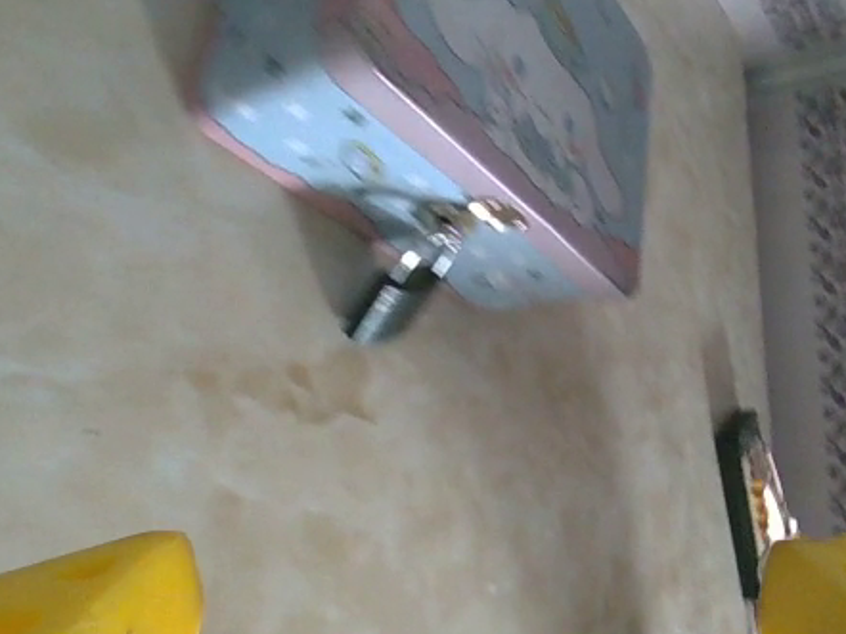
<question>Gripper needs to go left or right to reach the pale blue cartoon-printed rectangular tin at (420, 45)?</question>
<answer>left</answer>
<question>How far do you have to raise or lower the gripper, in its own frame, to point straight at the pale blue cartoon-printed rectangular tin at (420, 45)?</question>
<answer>up: 4.5 cm</answer>
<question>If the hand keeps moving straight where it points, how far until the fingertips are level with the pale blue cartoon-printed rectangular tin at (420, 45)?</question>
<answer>14.5 cm</answer>
